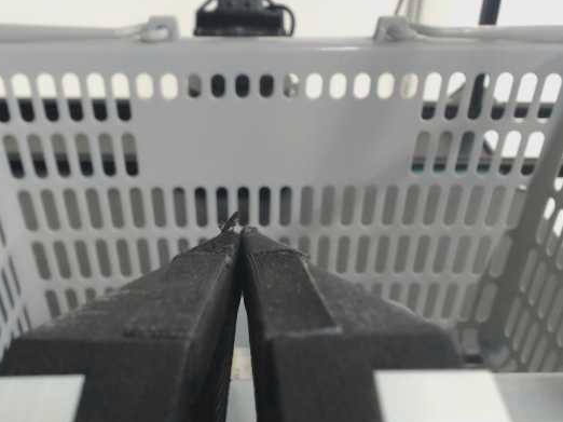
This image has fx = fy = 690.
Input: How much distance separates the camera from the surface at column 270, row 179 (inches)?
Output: Approximately 19.3 in.
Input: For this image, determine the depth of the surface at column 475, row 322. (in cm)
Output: Looks like 57.8 cm.
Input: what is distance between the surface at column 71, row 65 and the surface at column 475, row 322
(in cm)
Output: 37.9 cm or so.
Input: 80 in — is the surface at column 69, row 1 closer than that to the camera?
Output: yes
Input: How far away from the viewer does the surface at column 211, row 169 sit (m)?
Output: The camera is 0.480 m from the surface at column 211, row 169.
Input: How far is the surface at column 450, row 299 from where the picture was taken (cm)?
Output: Looks like 56.7 cm.
